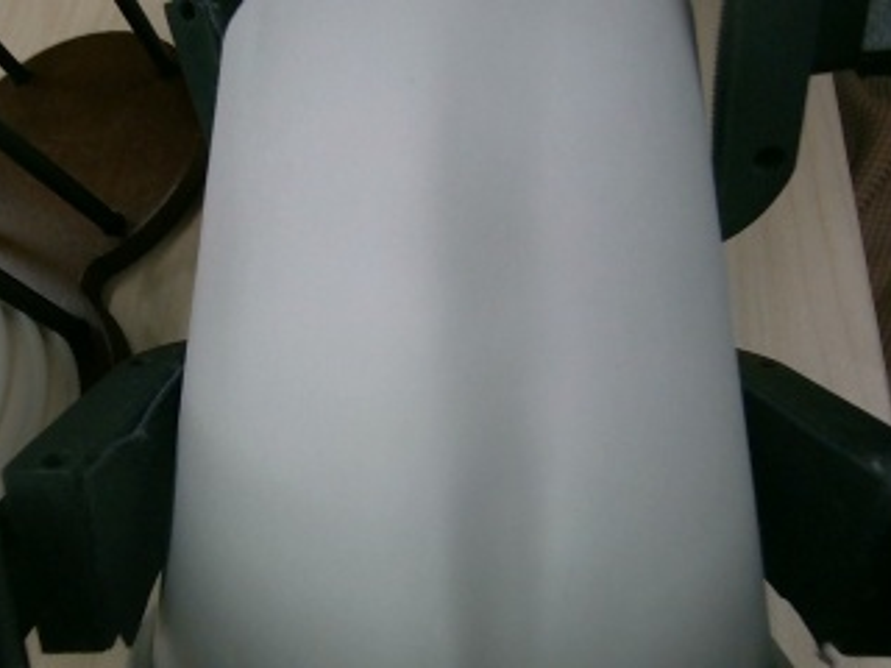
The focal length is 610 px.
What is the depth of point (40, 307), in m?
0.17
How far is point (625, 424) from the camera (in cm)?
5.3
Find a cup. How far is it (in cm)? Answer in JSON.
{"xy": [460, 335], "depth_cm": 5.2}
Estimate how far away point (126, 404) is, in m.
0.07
